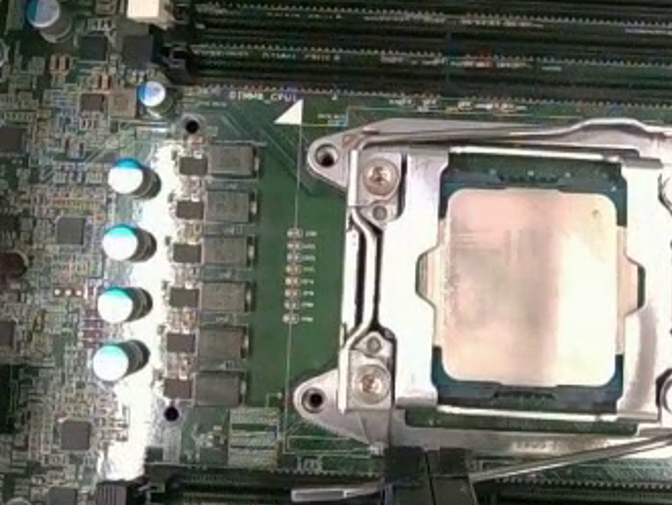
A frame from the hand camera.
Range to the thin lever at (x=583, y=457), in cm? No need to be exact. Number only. 18
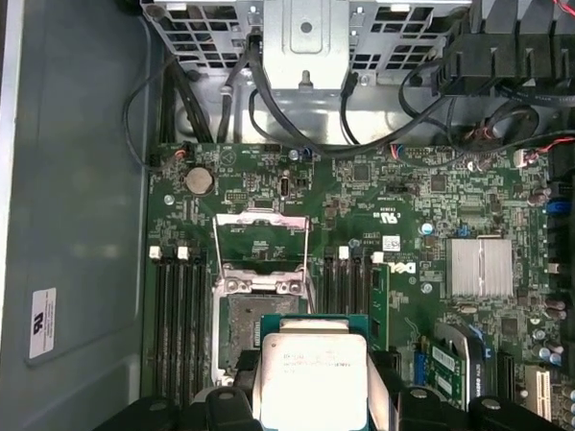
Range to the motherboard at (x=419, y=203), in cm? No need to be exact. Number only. 29
